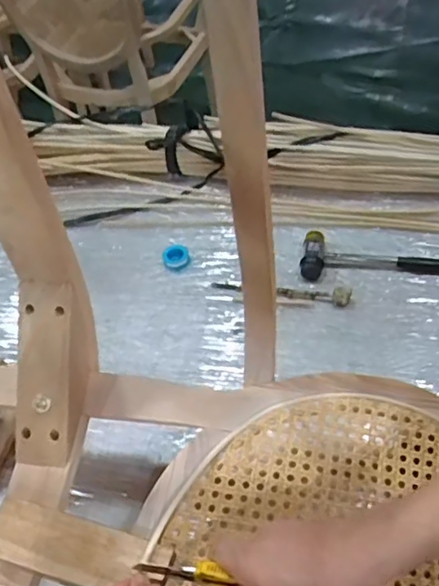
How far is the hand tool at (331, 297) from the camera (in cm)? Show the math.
Opposite edges: (212, 287), (352, 292)
Actual size across the line of sight ≈ 21.1 cm
Apparent size = sqrt((352 - 212)^2 + (292 - 287)^2) = 140 px
Focal length ≈ 570 px
Distance = focal length * actual size / apparent size = 570 * 21.1 / 140 = 85.9 cm
